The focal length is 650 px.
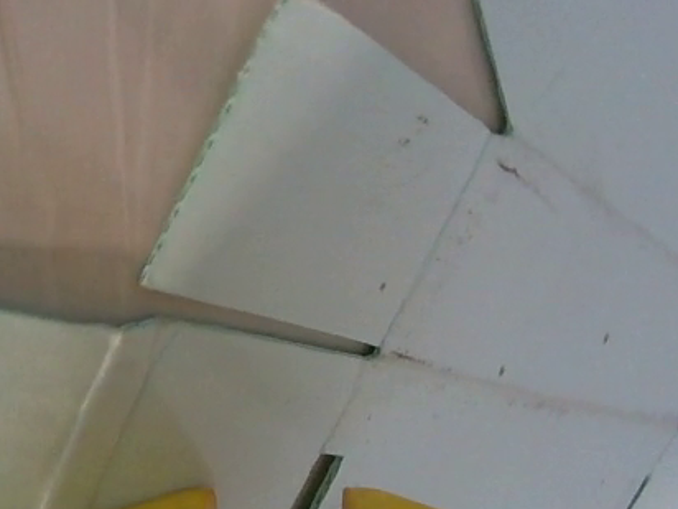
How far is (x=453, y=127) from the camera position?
97mm

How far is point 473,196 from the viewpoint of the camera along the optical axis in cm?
10.6

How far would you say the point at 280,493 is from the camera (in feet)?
0.334

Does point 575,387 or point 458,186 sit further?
point 575,387

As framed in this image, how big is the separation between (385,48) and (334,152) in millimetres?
15

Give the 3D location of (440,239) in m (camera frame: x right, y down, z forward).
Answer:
(0.016, -0.002, 0.104)

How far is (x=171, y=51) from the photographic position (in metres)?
0.064

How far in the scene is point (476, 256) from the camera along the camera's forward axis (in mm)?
112

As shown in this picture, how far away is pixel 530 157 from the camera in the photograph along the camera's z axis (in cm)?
11.2

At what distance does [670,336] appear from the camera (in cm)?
18.2

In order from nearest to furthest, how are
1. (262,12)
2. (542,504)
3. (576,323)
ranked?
(262,12)
(576,323)
(542,504)

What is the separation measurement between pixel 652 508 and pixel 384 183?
0.634 feet

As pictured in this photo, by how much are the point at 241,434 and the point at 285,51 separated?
5.3cm

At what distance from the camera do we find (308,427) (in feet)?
0.329

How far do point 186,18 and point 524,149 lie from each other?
6.5 centimetres

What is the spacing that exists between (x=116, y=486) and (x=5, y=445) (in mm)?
17

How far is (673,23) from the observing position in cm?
12.5

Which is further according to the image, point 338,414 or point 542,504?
point 542,504

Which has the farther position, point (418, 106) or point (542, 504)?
point (542, 504)

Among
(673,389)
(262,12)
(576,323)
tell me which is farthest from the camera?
(673,389)

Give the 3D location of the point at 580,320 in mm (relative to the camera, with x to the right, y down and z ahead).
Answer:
(52, 14, 146)

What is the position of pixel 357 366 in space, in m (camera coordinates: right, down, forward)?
(0.003, 0.018, 0.103)

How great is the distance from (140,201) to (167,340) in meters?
0.018
